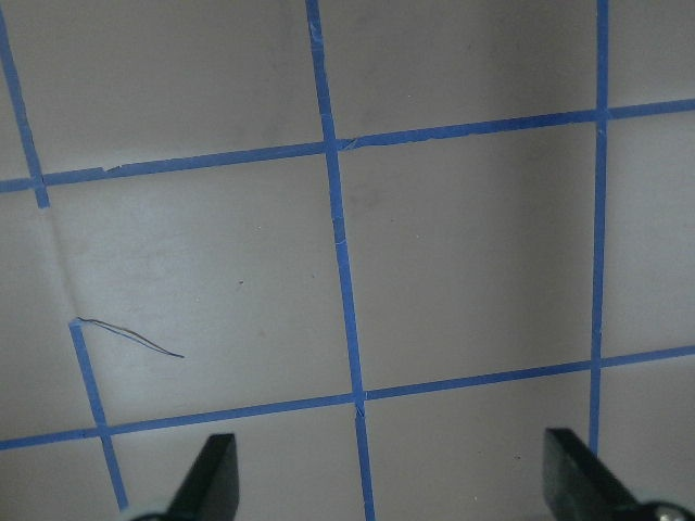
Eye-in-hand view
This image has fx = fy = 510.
Based on this photo, what's the distance between the spot at pixel (229, 253) and the spot at pixel (485, 485) in centimeters?
I'd say 36.2 cm.
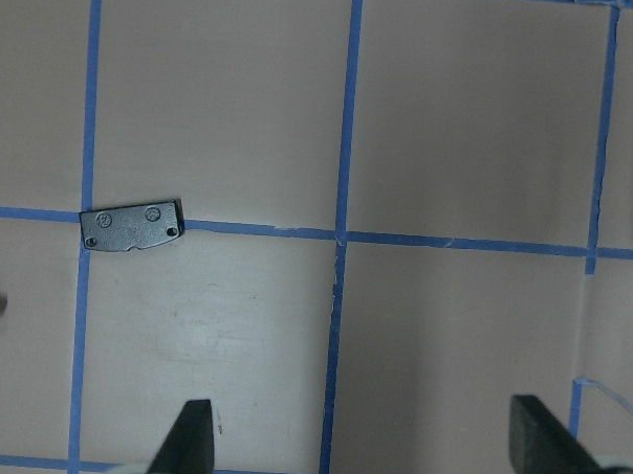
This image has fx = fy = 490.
Based on this photo, what's the distance between the spot at pixel (563, 67) and the spot at pixel (230, 131) in centimeters?
I'd say 32.2 cm.
